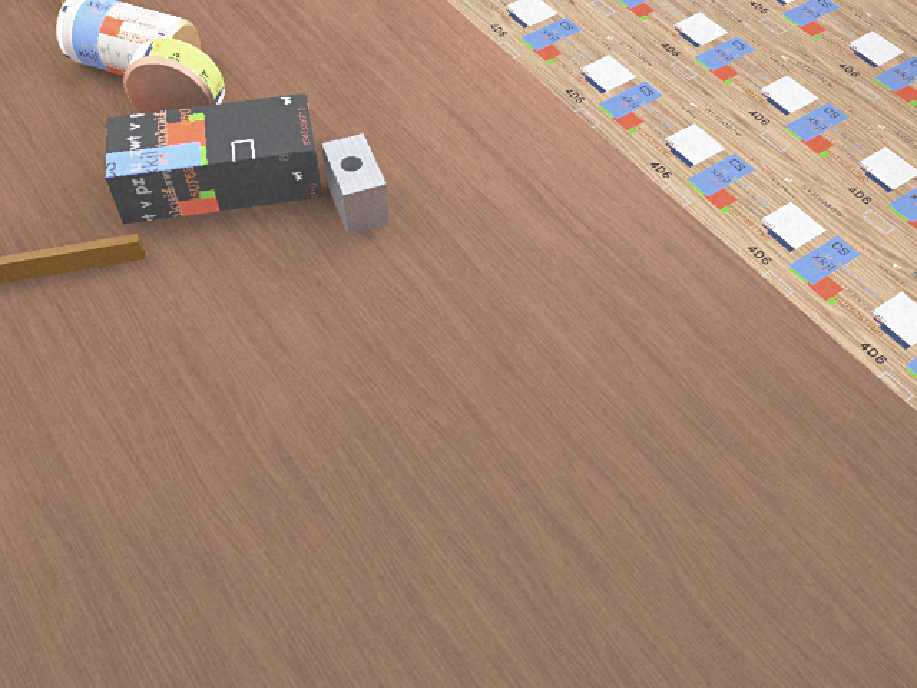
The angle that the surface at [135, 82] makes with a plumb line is 1 degree.
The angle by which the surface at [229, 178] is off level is 90 degrees.
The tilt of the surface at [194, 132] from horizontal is 0 degrees.
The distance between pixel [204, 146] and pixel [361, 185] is 14 centimeters.
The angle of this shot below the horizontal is 54 degrees.
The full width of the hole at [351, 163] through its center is 2 centimeters.
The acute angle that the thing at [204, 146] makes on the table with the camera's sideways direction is 11 degrees.
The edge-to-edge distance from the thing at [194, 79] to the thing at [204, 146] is 2 centimeters.
